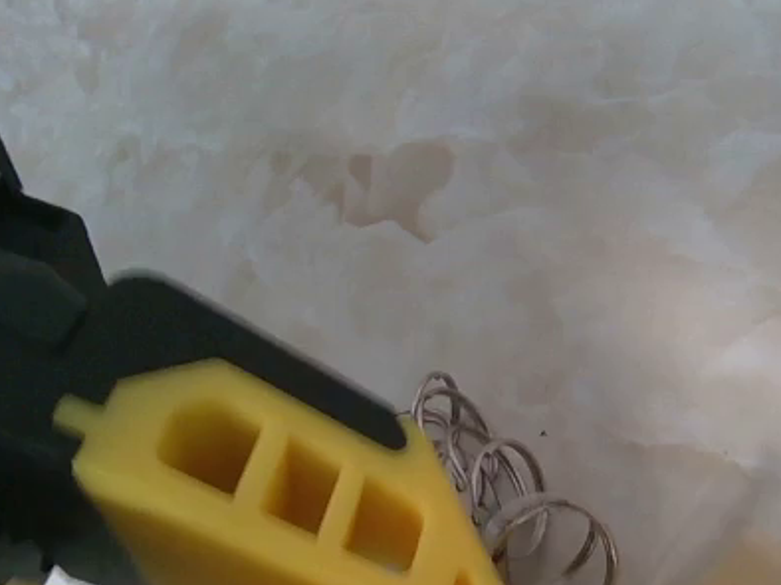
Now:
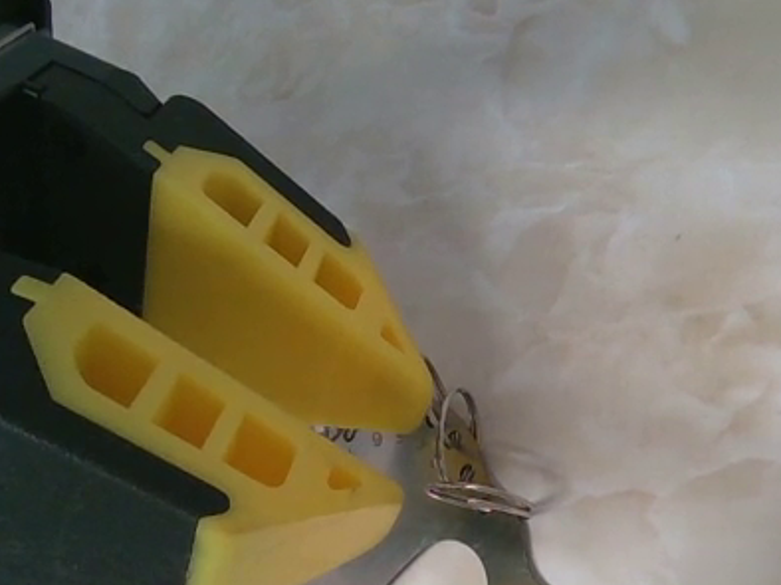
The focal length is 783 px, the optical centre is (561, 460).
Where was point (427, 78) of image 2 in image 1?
out of view
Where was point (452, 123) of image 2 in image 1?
[669, 6]
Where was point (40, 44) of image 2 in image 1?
moved
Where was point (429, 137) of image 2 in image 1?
[634, 21]
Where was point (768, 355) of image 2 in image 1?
out of view
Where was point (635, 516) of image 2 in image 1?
out of view
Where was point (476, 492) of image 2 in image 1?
moved
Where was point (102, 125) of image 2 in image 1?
moved
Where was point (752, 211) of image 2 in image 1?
out of view
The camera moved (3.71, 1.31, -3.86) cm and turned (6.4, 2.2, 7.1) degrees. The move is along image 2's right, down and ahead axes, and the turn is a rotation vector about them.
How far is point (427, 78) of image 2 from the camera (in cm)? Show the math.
Same point in image 1: out of view, so can't triangulate
Depth ≈ 23.5 cm
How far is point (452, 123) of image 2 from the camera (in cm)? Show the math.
Same point in image 1: (669, 6)
Lens distortion: small
With the camera's turn undone = (669, 6) rotated by (-6.4, -2.2, -7.1) degrees = (585, 110)
Shift in x = 585 - 452 = 133 px
Pixels from centre = 585 - 561 = 24 px
Depth = (focal length * move right - pixels from centre * move ahead) / shift = (783 * 3.71 - 24 * (-3.86)) / 133 = (2904.93 - (-92.64)) / 133 = 2997.57 / 133 = 22.5 cm
